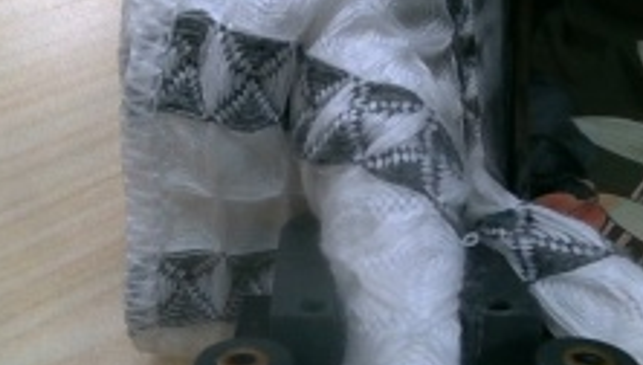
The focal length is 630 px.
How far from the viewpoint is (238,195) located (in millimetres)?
90

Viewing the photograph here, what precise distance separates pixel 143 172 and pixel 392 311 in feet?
0.135

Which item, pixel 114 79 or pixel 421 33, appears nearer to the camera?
pixel 421 33

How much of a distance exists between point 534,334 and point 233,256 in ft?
0.146

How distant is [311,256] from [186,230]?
0.065 ft

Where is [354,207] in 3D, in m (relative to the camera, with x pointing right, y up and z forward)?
(0.004, -0.003, 0.078)

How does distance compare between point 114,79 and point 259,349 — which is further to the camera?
point 114,79

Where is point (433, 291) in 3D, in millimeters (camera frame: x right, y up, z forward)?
(13, -13, 74)

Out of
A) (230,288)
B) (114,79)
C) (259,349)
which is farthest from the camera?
(114,79)

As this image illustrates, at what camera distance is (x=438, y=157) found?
79 millimetres

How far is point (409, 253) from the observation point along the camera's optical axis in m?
0.075

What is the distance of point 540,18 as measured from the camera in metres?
0.092

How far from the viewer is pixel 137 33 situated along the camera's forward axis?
3.44 inches

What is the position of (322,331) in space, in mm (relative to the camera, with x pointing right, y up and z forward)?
(0, -18, 74)

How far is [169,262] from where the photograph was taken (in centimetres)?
9.4

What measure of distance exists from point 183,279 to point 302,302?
26 millimetres

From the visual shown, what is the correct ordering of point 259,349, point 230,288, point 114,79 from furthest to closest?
point 114,79, point 230,288, point 259,349

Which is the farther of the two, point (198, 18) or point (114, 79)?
point (114, 79)

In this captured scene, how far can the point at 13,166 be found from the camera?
137 millimetres

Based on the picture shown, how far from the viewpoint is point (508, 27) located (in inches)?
3.71

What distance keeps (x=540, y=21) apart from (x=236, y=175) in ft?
0.160

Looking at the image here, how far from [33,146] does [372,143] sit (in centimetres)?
9.6

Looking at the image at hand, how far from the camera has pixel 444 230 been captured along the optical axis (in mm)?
77
